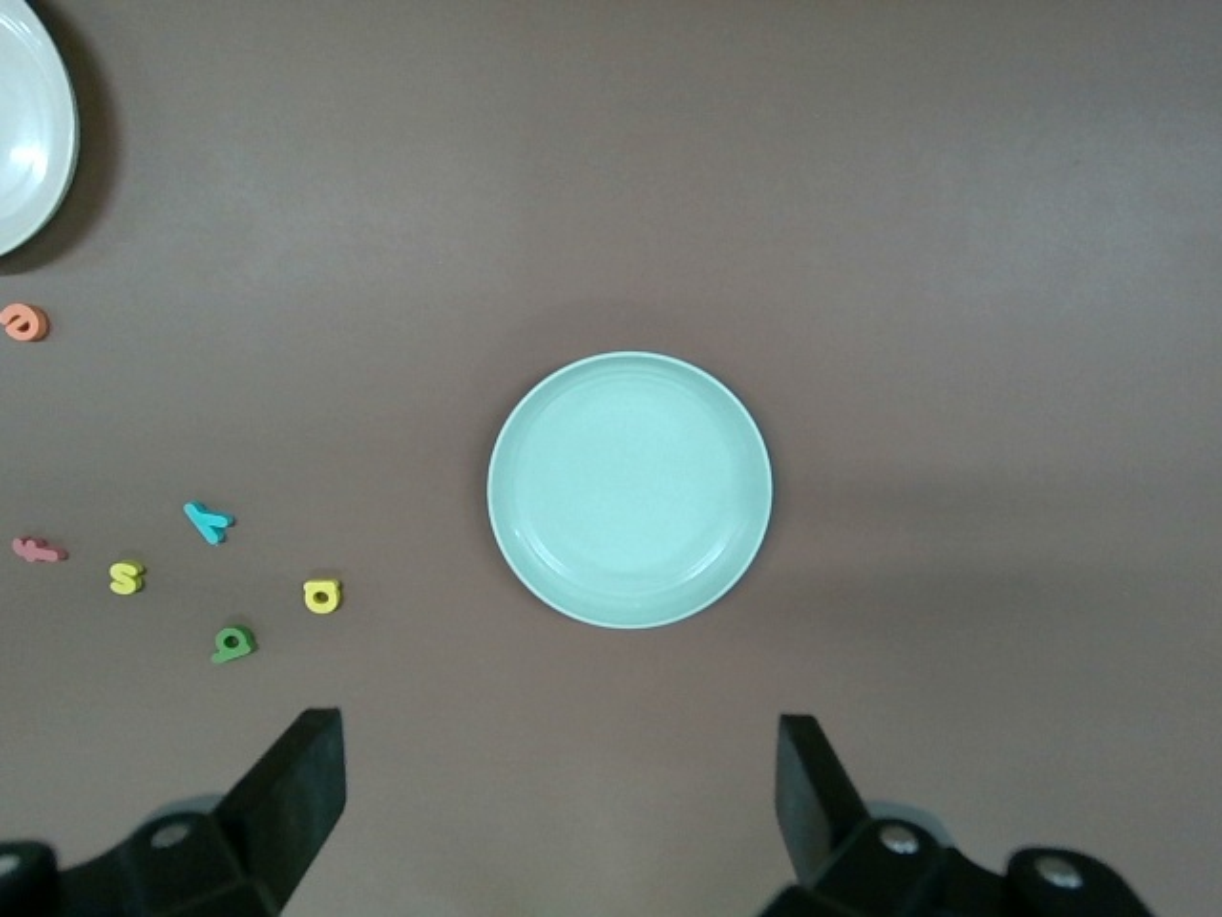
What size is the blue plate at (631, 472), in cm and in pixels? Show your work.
Physical span ≈ 19.7 cm
Edges: (487, 490), (770, 490)
Span in the image = 770 - 487 = 283 px
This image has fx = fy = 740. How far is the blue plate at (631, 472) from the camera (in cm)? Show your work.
Distance from the camera = focal length * physical span / span in the image = 740 * 19.7 / 283 = 51.5 cm
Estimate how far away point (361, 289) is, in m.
0.516
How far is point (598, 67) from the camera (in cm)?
48.9
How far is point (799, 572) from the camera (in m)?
0.551
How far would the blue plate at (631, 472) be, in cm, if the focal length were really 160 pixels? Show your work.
Distance from the camera = focal length * physical span / span in the image = 160 * 19.7 / 283 = 11.1 cm
